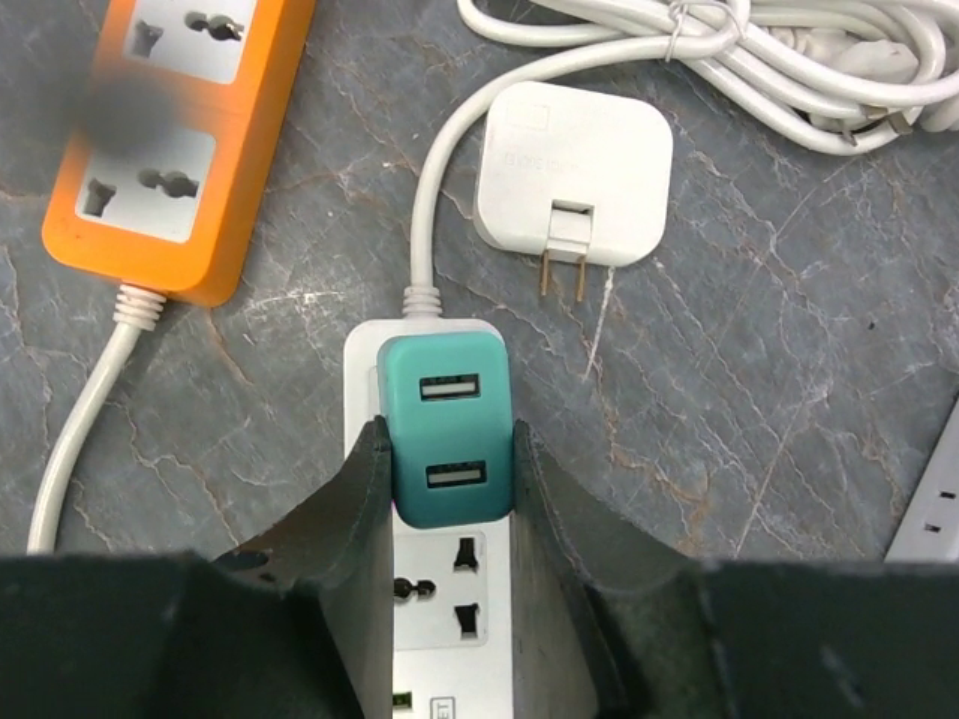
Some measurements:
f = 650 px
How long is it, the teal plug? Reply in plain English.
End to end, the teal plug spans about 3.9 cm.
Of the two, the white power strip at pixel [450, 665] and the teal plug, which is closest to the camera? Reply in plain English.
The white power strip at pixel [450, 665] and the teal plug differ in depth, and the closer of them is the teal plug.
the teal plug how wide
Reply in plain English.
The teal plug is roughly 2.5 cm across.
